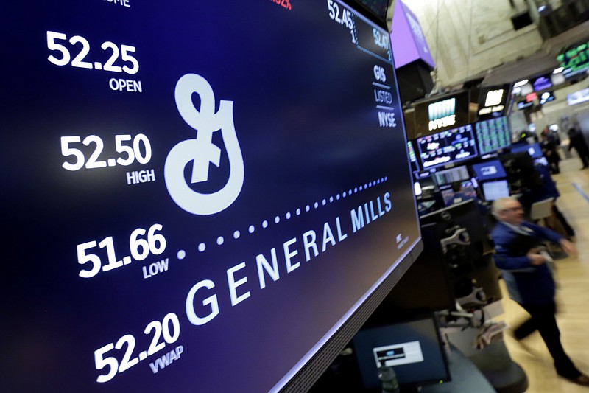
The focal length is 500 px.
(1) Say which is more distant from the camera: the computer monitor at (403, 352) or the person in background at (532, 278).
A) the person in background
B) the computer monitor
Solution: A) the person in background
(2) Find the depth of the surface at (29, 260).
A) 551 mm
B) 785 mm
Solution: B) 785 mm
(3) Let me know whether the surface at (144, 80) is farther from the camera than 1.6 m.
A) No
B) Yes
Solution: A) No
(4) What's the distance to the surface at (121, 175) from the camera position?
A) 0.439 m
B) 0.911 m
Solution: B) 0.911 m
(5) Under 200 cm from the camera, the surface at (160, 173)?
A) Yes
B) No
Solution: A) Yes
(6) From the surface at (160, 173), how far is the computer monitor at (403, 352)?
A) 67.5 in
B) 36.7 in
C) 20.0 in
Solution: A) 67.5 in
